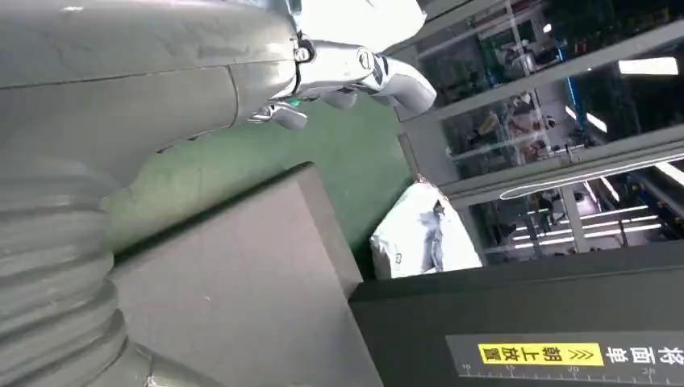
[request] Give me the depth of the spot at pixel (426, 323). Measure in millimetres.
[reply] 285
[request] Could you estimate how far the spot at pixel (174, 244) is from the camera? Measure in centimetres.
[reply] 18.6
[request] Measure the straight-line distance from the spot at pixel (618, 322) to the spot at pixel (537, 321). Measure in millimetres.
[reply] 47
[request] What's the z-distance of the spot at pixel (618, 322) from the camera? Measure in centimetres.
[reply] 22.1
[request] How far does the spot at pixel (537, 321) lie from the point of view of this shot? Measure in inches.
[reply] 9.6
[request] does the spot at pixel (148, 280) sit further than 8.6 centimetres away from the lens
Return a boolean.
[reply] True
